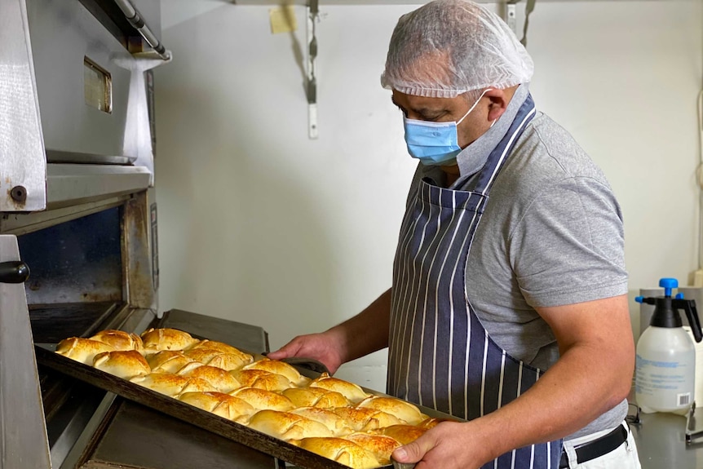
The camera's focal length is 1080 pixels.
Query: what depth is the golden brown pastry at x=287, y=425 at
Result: 1.358 m
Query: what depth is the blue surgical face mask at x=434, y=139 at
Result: 1.602 m
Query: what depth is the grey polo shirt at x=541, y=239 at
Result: 1.477 m
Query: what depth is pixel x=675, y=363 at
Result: 2.152 m
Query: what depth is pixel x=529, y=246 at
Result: 1.483 m
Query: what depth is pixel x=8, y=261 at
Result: 1.112 m
